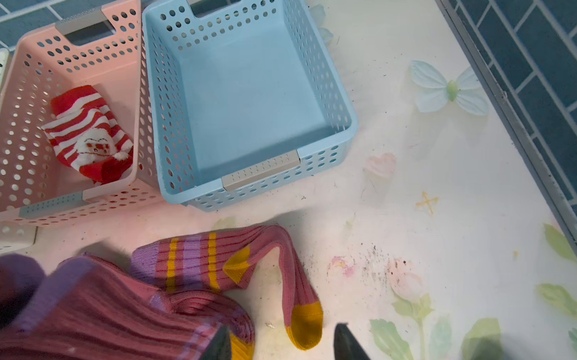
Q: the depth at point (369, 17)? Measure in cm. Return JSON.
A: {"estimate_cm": 41.8}
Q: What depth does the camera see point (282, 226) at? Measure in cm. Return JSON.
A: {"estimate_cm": 30.2}
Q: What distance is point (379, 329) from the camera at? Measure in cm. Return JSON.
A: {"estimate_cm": 25.0}
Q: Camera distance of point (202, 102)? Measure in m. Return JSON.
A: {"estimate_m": 0.386}
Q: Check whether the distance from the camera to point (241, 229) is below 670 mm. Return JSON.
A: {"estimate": true}
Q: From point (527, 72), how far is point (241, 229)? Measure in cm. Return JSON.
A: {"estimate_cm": 44.5}
